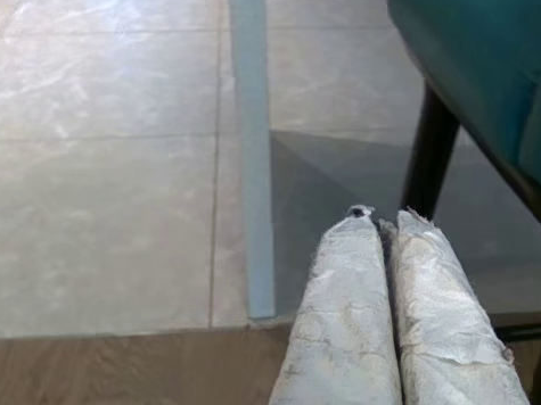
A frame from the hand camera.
1. For this image, determine the depth of the point at (480,262). Measure in cm. Just the number.
125
2. Identify the one closer to the camera: the point at (262,222) or the point at (270,34).
point at (262,222)
3. What is the distance between the point at (480,262) and the point at (270,34), measured point to point in cm? Just the number.
109
4. If I'm looking through this camera, how far away is the point at (332,14) in cm? Just the number.
222
